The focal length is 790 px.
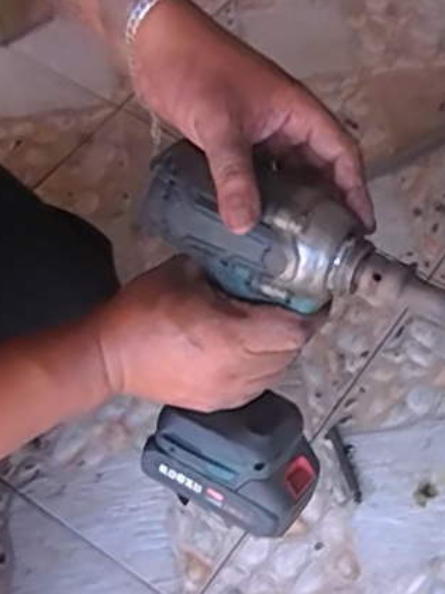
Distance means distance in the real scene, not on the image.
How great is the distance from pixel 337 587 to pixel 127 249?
390 mm

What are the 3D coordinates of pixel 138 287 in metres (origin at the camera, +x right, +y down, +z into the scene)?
(-0.049, -0.004, 0.477)

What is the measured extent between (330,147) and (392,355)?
343 millimetres

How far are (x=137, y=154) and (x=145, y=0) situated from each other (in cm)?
50.7

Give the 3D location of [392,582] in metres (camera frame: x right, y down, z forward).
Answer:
(0.142, 0.239, 0.630)

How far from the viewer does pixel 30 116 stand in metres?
0.93

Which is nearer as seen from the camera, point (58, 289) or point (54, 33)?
point (58, 289)

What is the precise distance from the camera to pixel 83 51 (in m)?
1.00

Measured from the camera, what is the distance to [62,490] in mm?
697

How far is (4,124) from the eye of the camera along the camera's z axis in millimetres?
920

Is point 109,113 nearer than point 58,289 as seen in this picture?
No

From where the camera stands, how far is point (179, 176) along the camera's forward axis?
17.75 inches

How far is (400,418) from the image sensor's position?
2.327ft

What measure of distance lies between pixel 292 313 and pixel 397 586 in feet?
1.00

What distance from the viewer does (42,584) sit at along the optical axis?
64.9 cm

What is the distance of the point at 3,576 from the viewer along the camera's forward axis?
65.8 cm

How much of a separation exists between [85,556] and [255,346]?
308 millimetres

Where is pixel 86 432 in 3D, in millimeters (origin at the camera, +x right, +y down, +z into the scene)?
(-125, 126, 732)

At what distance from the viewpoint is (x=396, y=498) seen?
2.188ft

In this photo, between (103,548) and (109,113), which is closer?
(103,548)

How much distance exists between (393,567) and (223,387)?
27.7 centimetres

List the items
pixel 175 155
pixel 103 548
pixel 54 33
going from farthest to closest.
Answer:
pixel 54 33 > pixel 103 548 > pixel 175 155

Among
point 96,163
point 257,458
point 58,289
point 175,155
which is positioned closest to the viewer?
point 175,155
